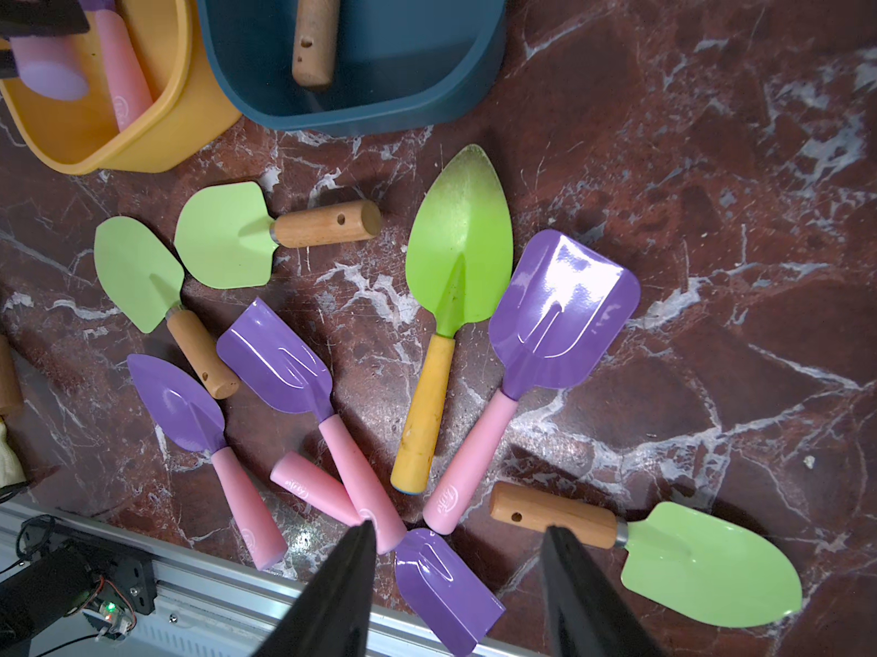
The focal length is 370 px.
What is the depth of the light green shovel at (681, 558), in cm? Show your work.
Physical size ≈ 19.7 cm
Edges: (494, 487), (801, 605)
Size in pixels = sqrt((801 - 494)^2 + (605 - 487)^2) = 329 px
Distance from the camera = focal length * physical size / size in pixels = 370 * 19.7 / 329 = 22.2 cm
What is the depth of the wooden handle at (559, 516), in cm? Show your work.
Physical size ≈ 8.3 cm
Edges: (490, 498), (616, 531)
Size in pixels = sqrt((616 - 490)^2 + (531 - 498)^2) = 130 px
Distance from the camera = focal length * physical size / size in pixels = 370 * 8.3 / 130 = 23.6 cm
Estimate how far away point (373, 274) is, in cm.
27.0
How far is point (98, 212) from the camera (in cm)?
33.2
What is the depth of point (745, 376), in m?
0.216
